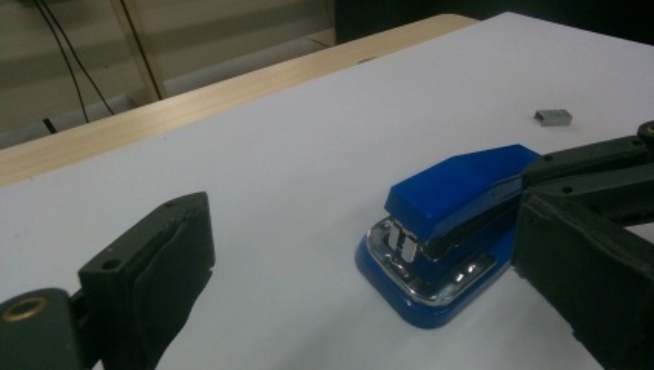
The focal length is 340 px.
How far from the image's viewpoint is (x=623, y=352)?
6.0cm

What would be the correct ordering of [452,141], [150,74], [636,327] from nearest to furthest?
[636,327] < [452,141] < [150,74]

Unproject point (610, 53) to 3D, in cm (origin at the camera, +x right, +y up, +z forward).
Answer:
(31.7, 14.8, 37.3)

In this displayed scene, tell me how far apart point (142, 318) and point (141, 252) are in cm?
1.2

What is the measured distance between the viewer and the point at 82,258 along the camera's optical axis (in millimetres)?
184

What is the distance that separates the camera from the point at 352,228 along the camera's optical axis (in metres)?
0.197

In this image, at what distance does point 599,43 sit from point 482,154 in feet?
1.201

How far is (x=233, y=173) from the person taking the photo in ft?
0.772

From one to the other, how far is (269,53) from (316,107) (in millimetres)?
1359

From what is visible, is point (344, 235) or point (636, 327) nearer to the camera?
point (636, 327)

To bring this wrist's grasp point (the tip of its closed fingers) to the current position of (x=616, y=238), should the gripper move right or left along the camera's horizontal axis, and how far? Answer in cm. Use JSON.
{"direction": "right", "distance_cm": 4.6}

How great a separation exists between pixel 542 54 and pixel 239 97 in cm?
34.0

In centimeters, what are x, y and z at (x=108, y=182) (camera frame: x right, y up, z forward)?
(-15.1, 0.2, 22.9)

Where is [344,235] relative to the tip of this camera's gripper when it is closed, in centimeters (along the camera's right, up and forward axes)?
(0.0, -2.1, 8.0)

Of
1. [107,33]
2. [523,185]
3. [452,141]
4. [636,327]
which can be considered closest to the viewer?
[636,327]

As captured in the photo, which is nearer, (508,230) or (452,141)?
(508,230)

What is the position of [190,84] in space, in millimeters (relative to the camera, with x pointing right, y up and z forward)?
(-567, 420, 1381)

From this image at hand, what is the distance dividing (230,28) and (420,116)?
1.324m

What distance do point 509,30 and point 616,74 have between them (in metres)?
0.142

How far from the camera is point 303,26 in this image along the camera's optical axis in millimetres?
1582

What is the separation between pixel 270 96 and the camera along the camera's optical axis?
0.313 m

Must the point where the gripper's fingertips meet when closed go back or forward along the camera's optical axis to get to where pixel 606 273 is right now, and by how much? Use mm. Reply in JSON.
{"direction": "back", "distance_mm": 51}

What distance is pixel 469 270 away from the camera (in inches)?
6.17

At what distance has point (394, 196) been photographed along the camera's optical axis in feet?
0.447

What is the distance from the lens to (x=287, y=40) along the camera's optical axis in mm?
1570

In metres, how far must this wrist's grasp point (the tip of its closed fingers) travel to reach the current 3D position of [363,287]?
0.071

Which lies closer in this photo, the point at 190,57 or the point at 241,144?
the point at 241,144
